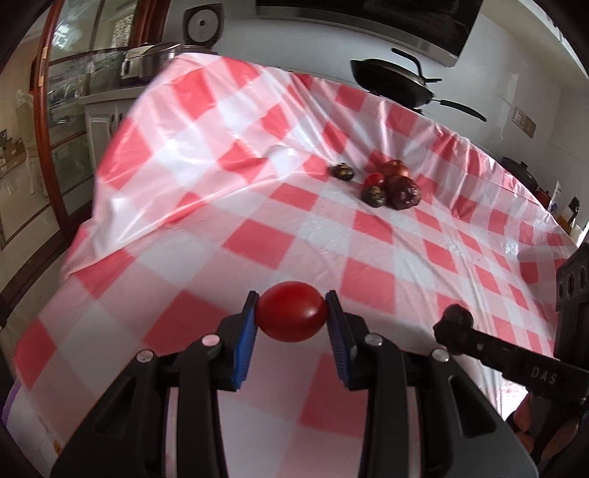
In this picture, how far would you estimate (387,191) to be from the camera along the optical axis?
1.172 ft

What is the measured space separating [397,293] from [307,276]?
9.5 cm

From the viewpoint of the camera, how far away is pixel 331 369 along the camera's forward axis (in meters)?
0.138

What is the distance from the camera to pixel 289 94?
0.344 metres

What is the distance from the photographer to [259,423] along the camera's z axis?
0.101 meters

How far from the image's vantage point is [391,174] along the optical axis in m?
0.379

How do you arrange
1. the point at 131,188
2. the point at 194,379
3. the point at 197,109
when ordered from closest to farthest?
the point at 194,379 → the point at 131,188 → the point at 197,109

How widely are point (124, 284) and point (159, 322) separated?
50mm

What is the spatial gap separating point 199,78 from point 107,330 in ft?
0.849

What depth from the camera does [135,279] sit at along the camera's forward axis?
0.499ft

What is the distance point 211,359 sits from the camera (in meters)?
0.069

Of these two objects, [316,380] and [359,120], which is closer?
[316,380]

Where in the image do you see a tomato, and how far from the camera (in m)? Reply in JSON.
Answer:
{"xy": [291, 311], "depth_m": 0.103}

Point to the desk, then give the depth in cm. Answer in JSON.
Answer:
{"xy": [405, 265], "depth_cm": 24.5}

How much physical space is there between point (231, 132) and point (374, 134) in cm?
29.8

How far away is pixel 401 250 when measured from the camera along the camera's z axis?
0.876ft

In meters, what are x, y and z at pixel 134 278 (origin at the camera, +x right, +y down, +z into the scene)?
(-0.132, 0.030, 0.153)

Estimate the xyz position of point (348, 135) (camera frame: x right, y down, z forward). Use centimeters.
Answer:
(11.3, -22.0, 42.2)

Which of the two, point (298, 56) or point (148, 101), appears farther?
point (298, 56)
